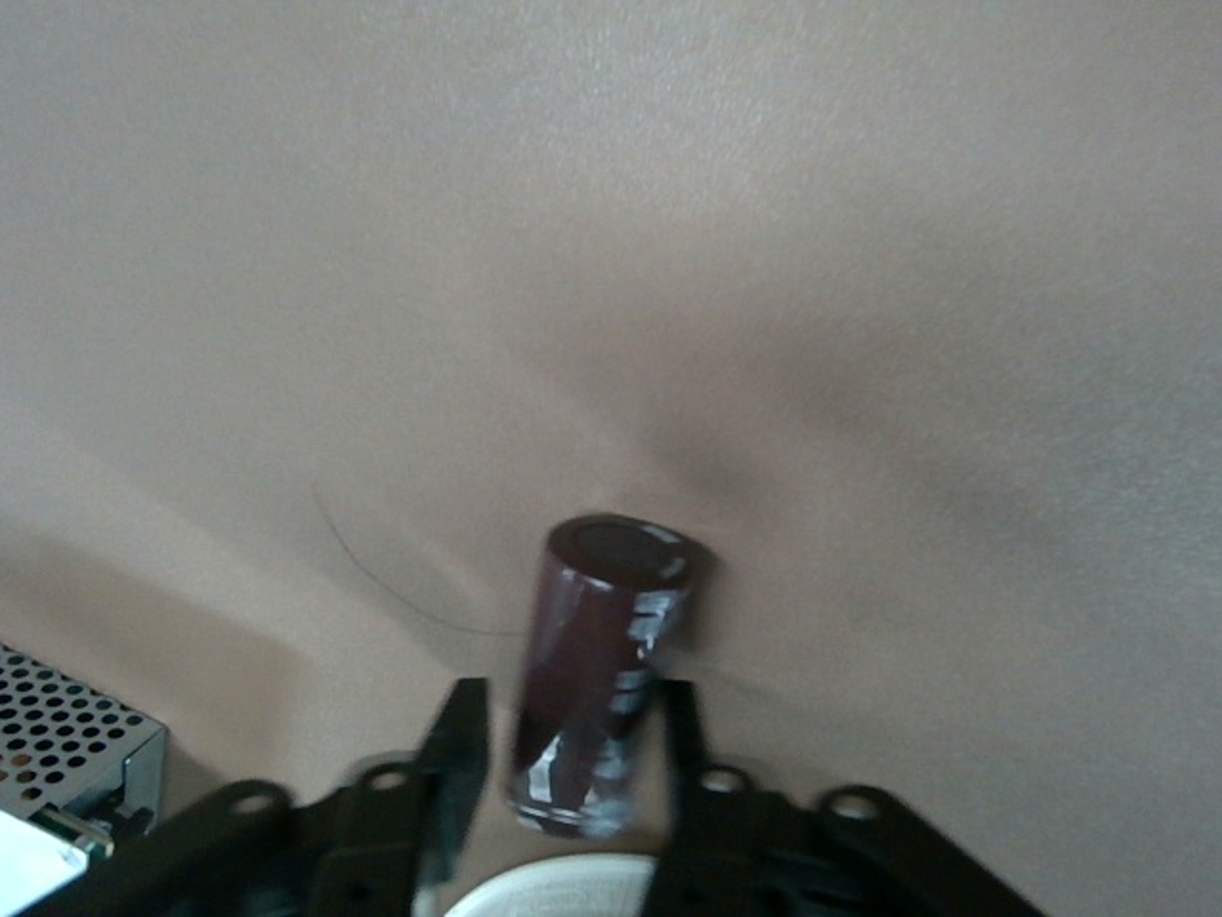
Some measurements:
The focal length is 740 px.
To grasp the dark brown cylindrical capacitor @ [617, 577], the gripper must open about 2.4 cm.
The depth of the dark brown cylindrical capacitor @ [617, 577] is 13.1 cm.
